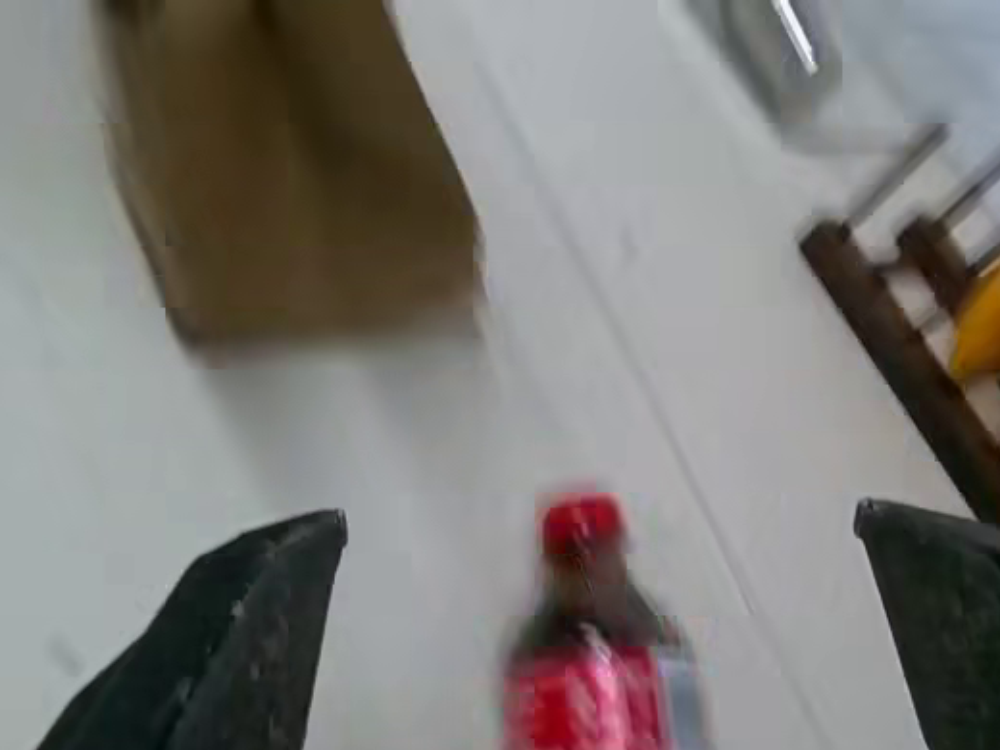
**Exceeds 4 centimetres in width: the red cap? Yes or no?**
No.

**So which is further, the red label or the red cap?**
The red cap.

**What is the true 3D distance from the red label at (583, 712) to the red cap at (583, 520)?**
5.6 centimetres.

